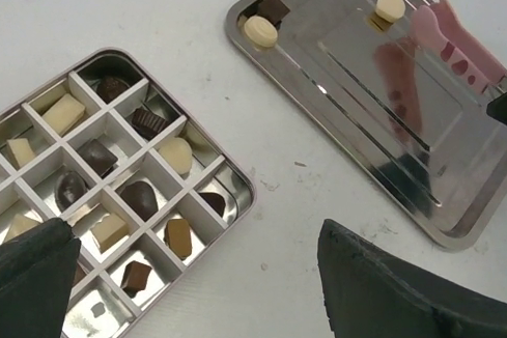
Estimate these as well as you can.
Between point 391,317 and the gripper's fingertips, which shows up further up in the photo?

The gripper's fingertips are further up in the photo.

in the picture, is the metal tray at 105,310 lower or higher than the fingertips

In the picture, the metal tray at 105,310 appears lower than the fingertips.

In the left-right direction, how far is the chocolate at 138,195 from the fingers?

The lateral move that lines the hand up with the chocolate at 138,195 is 5.2 centimeters to the left.

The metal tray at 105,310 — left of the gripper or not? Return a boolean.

true

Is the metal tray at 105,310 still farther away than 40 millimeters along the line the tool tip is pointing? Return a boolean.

true

